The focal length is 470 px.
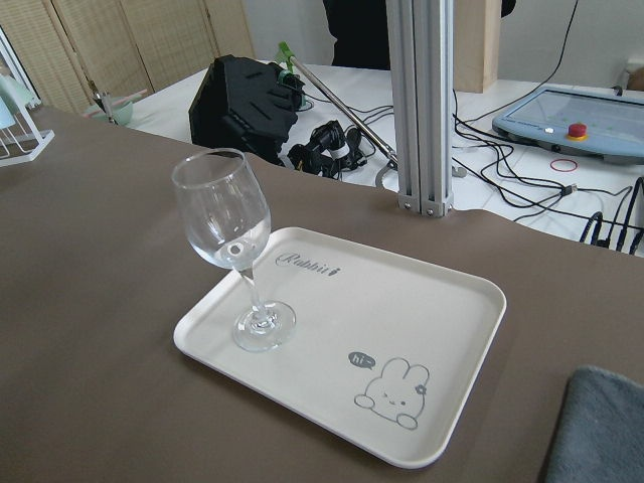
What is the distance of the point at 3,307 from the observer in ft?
2.011

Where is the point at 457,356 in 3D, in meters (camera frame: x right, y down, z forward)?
(0.127, 0.111, 0.441)

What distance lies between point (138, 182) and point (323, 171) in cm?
33.5

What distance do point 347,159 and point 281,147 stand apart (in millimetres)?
211

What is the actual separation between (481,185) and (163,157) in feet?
1.964

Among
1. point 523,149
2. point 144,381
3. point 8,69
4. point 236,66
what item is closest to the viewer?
point 144,381

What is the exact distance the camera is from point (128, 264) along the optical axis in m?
0.644

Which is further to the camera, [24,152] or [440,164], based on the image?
[24,152]

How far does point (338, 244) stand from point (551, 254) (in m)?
0.248

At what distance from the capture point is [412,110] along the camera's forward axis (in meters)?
0.536

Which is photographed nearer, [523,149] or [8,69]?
[523,149]

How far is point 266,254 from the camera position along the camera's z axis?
0.610m

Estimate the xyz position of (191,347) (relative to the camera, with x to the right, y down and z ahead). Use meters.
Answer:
(-0.142, 0.116, 0.502)

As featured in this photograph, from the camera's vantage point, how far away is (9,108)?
980 millimetres

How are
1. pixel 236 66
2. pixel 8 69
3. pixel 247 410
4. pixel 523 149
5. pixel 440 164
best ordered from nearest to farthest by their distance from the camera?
1. pixel 247 410
2. pixel 440 164
3. pixel 523 149
4. pixel 236 66
5. pixel 8 69

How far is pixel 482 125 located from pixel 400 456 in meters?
0.821

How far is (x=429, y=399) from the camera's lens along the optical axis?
410mm

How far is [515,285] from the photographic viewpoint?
0.498m

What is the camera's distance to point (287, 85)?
1185 mm

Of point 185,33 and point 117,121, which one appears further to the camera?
point 185,33

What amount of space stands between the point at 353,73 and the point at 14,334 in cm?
113.7

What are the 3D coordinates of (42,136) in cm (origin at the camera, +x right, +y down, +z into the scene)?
(-63.9, -23.6, 105.7)

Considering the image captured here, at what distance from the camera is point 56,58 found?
5.414 feet
